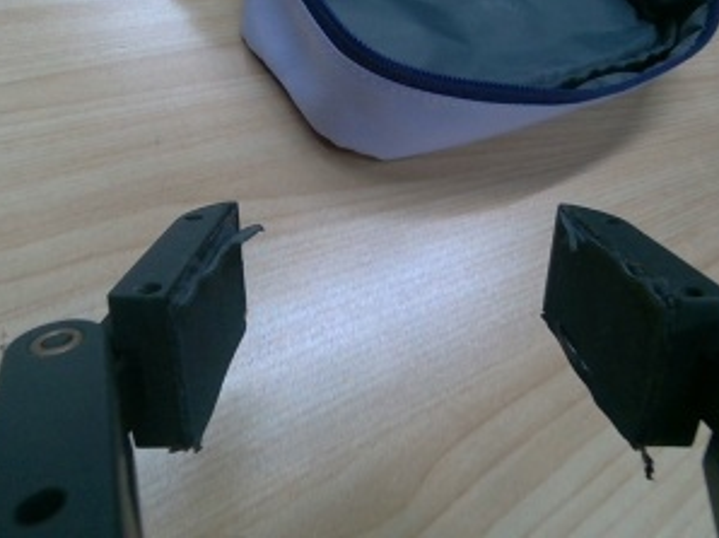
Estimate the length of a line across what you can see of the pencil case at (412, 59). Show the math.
Actual span ≈ 17.1 cm
Edge pixels: (261, 59), (686, 59)
Span in the image = 686 - 261 = 425 px
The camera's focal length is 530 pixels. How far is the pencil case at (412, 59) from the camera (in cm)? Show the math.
Depth = focal length * actual span / span in the image = 530 * 17.1 / 425 = 21.3 cm
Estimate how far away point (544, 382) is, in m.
0.170
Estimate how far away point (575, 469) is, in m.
0.158
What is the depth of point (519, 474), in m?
0.153
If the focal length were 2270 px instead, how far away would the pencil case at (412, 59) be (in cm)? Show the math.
Depth = focal length * actual span / span in the image = 2270 * 17.1 / 425 = 91.3 cm
